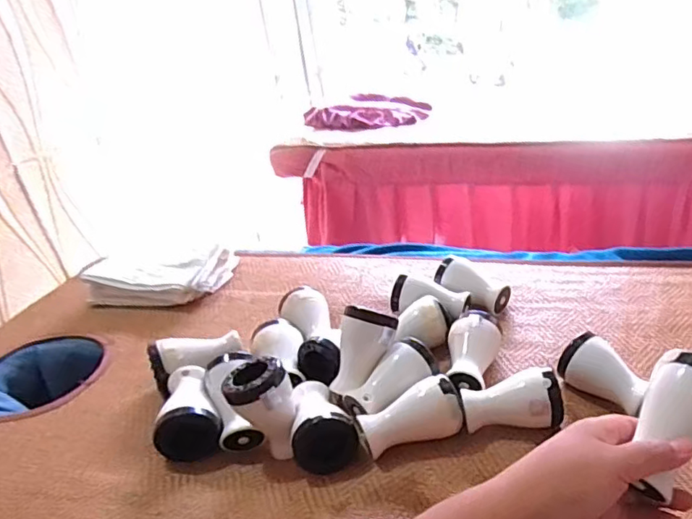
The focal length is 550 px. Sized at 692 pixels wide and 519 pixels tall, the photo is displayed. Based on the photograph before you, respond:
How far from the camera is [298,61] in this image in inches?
111.80

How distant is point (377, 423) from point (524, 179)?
94.2cm

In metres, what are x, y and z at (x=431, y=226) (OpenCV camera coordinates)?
(0.221, -0.080, 1.390)

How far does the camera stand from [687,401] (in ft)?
1.064

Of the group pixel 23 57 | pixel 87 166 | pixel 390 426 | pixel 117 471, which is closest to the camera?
pixel 390 426

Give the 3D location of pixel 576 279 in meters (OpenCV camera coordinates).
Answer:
(0.324, 0.027, 0.731)

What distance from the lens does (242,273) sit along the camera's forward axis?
2.885ft

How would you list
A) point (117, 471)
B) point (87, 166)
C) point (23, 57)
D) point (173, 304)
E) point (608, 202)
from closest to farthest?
point (117, 471) → point (173, 304) → point (608, 202) → point (23, 57) → point (87, 166)

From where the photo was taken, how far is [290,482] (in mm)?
505

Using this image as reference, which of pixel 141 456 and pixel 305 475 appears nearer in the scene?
pixel 305 475

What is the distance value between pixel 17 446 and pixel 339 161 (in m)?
0.947

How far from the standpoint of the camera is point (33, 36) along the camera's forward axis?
1640 millimetres

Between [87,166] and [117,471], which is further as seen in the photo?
[87,166]

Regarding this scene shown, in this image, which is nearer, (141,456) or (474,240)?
(141,456)

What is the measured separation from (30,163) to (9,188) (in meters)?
0.099

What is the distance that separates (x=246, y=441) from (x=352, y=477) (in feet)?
0.407

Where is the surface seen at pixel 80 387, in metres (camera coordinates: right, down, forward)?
(-0.293, 0.151, 0.686)

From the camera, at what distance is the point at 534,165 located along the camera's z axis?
49.73 inches

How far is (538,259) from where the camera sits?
2.656ft

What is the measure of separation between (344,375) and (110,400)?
263 millimetres

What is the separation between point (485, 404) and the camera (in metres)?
0.489

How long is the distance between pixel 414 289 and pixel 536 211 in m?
0.738

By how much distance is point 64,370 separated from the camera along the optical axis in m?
0.772
